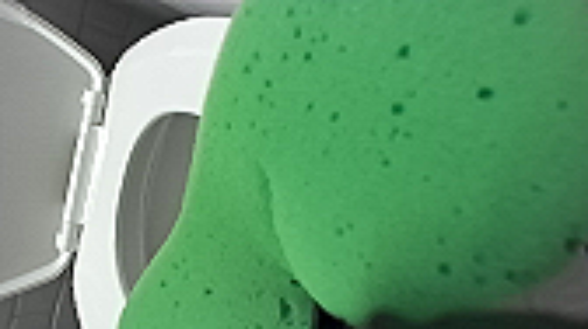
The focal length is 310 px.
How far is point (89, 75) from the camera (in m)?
0.376
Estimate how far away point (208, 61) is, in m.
0.275
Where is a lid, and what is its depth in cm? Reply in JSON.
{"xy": [50, 78], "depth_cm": 35.7}
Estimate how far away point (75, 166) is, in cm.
37.7
